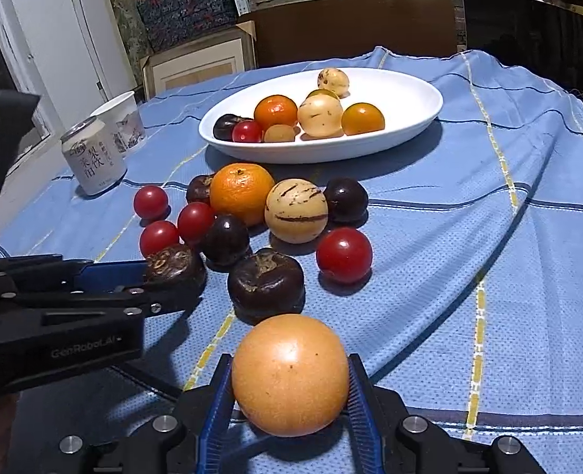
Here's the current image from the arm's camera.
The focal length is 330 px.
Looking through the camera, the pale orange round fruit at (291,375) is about 3.7 in away.
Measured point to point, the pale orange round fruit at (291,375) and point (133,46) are 74.1 in apart.
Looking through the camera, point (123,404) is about 5.6 in away.
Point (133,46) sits 54.2 in from the camera.
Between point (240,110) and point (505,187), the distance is 12.4 in.
